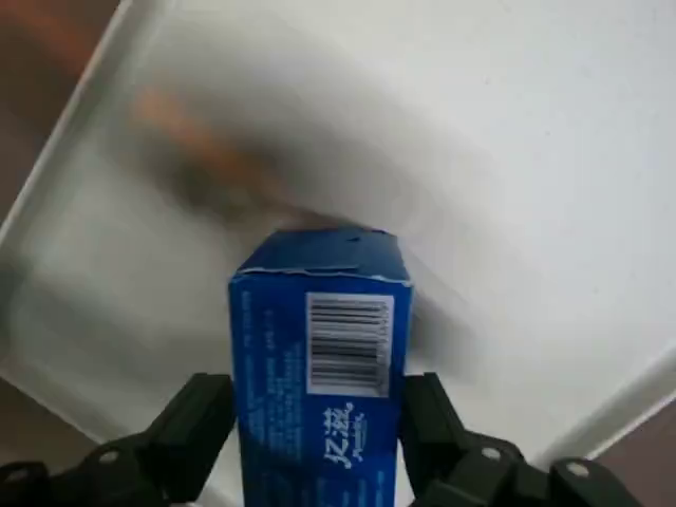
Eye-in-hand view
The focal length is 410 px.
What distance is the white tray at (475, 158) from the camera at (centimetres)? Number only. 16.1
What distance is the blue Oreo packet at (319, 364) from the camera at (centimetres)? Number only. 12.0
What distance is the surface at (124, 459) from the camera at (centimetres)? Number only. 9.4
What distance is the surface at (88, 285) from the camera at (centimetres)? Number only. 19.2
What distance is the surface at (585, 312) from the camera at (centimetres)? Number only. 17.4
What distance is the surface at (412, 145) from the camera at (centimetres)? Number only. 16.2
